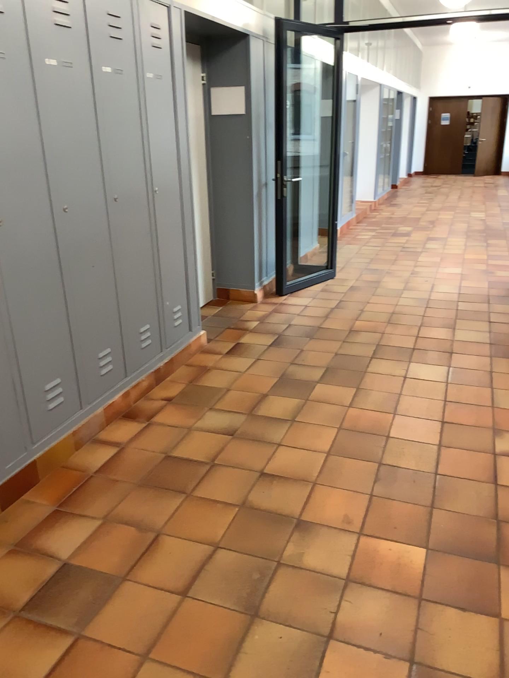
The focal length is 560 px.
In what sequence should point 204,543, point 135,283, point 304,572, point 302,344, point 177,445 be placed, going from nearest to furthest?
point 304,572, point 204,543, point 177,445, point 135,283, point 302,344

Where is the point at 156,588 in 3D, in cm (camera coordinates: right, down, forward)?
(-33, 88, 193)

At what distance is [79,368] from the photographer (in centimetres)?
282

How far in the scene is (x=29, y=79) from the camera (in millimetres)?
2283

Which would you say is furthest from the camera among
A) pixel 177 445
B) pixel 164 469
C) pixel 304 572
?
pixel 177 445

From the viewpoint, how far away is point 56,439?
2.73 meters

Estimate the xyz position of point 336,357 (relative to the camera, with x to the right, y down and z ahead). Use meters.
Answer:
(0.57, 0.18, 3.83)

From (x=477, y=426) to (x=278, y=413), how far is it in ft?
3.41

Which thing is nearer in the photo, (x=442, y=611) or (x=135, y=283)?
(x=442, y=611)

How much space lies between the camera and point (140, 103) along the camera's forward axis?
3074 mm

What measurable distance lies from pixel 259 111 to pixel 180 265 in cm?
186

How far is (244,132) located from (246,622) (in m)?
3.89

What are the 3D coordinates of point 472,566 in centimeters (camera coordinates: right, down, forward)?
(77, 83, 199)

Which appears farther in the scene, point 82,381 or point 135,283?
point 135,283

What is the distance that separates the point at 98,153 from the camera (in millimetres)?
2770

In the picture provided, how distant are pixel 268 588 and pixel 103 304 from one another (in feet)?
5.48

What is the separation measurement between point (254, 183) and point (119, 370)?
240 centimetres

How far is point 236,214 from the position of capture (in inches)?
194

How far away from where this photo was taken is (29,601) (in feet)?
6.22

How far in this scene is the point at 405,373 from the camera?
3570 millimetres

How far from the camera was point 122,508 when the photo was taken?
7.72ft

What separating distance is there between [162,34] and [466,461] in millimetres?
2786

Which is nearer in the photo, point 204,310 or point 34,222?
point 34,222
